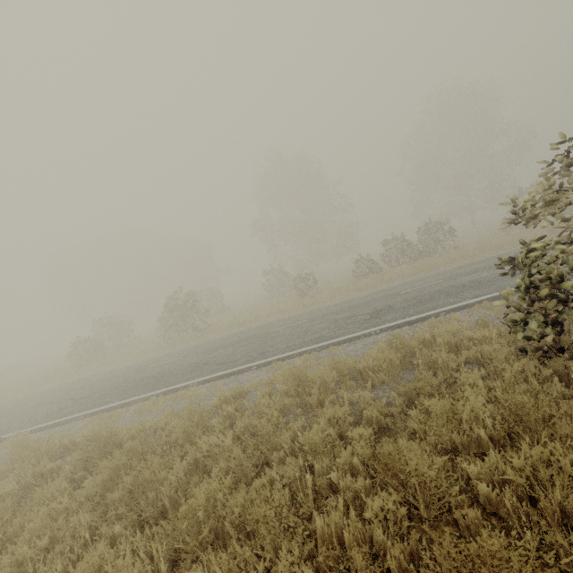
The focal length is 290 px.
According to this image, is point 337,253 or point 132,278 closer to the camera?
point 337,253

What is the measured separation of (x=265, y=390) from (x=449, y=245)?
69.8ft

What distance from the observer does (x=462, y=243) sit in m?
24.1

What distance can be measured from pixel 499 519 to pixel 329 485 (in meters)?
1.75

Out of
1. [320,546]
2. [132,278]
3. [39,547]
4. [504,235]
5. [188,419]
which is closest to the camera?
[320,546]

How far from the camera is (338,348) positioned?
8211 millimetres

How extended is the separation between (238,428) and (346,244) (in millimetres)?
34358

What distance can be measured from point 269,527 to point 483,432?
266cm

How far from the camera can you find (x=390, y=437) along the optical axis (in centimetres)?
430

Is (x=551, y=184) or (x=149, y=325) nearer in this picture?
(x=551, y=184)

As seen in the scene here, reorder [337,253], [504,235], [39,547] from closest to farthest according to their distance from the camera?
[39,547]
[504,235]
[337,253]

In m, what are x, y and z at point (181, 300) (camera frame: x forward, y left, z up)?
(20.02, 7.35, -0.97)

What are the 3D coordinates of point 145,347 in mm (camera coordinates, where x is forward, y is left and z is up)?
(21438, 10551, -4589)

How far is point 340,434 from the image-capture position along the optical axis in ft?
14.5

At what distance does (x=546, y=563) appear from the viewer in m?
2.30

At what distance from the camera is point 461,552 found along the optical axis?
256cm

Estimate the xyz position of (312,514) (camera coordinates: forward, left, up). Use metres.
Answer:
(3.41, -0.31, -2.71)

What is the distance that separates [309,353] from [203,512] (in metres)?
5.60

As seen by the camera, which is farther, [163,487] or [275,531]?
[163,487]

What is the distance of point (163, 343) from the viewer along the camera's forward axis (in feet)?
69.1

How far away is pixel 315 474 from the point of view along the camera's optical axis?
3.71 m
